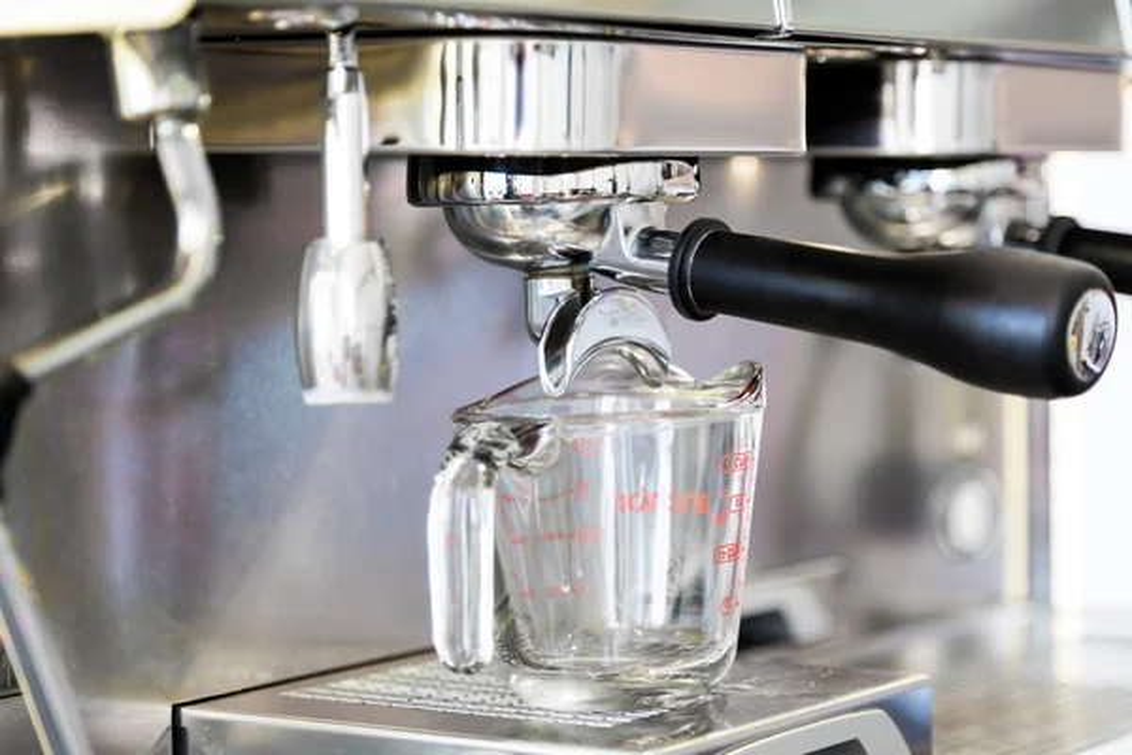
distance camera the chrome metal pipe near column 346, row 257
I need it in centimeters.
It's roughly 68 cm from the lens.
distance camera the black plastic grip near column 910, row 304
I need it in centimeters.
It's roughly 69 cm from the lens.
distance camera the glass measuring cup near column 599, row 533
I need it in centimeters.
It's roughly 77 cm from the lens.
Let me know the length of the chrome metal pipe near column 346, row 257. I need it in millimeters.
Best guess, 92 mm.
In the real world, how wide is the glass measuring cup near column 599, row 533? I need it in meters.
My estimate is 0.10 m.
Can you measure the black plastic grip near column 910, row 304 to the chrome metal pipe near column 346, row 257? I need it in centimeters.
About 14 cm apart.
